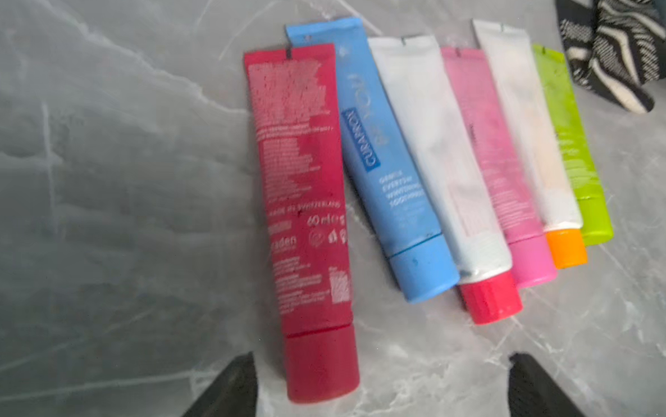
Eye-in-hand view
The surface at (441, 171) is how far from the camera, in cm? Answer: 19.2 centimeters.
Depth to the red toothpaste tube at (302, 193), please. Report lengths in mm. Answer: It's roughly 165 millimeters from the lens.
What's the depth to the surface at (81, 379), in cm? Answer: The surface at (81, 379) sits about 15.0 centimeters away.
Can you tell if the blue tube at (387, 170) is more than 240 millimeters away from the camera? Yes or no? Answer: No
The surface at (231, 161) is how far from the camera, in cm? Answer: 18.0 centimeters or so.
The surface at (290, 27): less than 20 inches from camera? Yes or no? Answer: Yes
